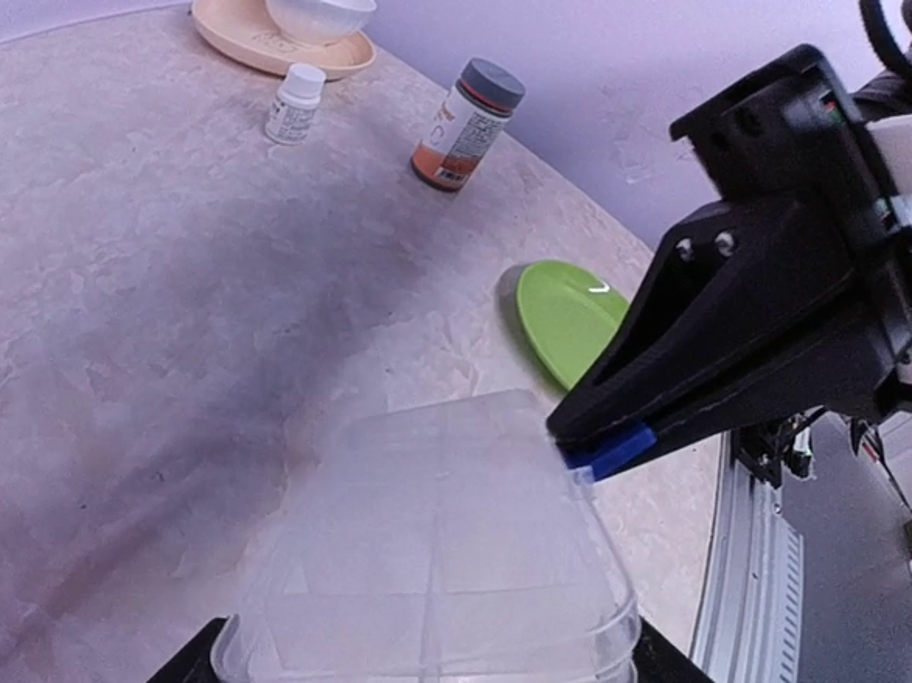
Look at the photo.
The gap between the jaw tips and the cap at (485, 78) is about 39.5 cm.
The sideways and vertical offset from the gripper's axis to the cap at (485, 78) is 5.3 cm right and 12.4 cm up.
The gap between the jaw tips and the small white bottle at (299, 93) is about 37.5 cm.
